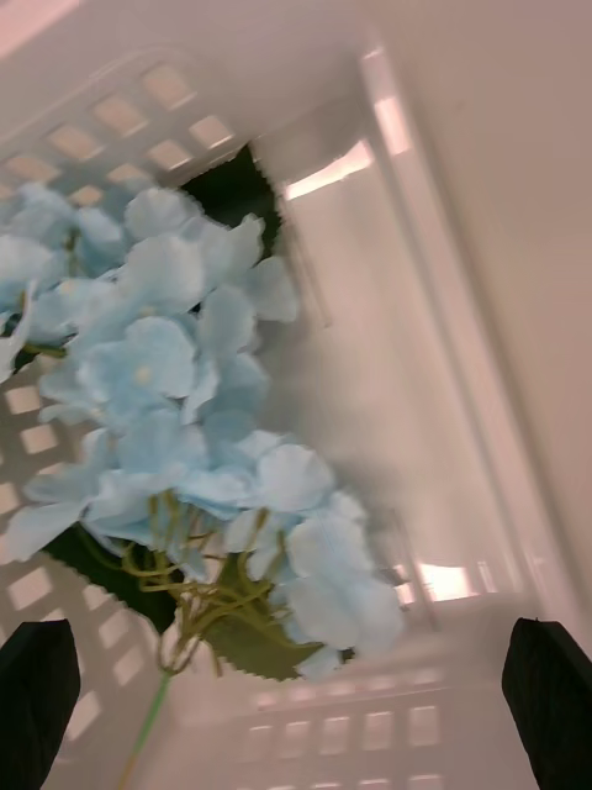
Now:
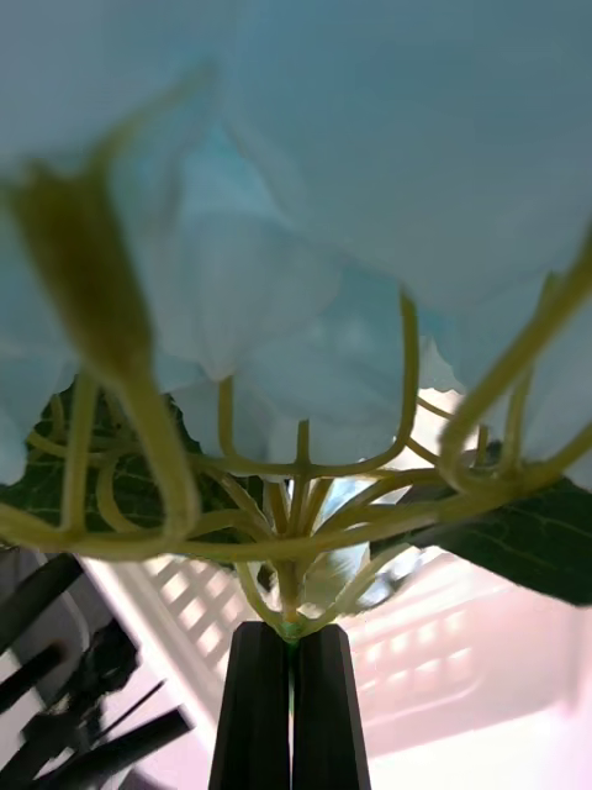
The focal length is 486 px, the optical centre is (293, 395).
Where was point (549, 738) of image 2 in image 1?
out of view
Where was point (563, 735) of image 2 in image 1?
out of view
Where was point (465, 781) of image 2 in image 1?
out of view
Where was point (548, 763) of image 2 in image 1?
out of view
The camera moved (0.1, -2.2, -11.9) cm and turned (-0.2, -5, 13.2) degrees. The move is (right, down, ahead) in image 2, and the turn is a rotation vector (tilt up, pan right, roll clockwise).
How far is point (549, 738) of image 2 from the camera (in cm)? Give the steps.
In image 1: out of view, so can't triangulate
Estimated depth ≈ 39.2 cm
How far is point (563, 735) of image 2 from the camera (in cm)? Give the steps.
In image 1: out of view, so can't triangulate
Estimated depth ≈ 38.8 cm
